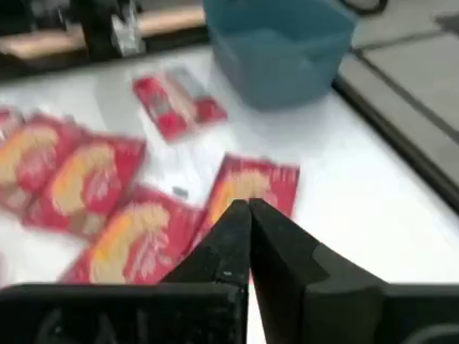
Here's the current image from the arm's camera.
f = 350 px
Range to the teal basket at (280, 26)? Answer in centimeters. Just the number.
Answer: 69
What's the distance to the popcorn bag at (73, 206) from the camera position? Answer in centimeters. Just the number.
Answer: 42
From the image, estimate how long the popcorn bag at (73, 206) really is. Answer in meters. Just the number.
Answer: 0.15
